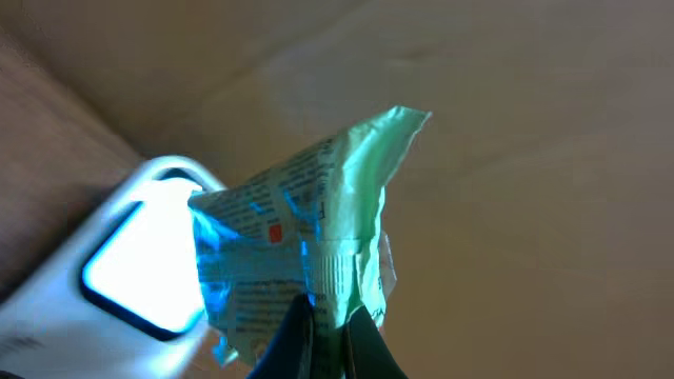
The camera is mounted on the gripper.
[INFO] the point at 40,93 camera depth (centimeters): 22.5
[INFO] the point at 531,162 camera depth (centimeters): 24.3
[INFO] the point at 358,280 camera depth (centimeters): 8.2
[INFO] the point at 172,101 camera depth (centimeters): 26.3
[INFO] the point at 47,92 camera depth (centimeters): 22.9
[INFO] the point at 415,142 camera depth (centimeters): 25.0
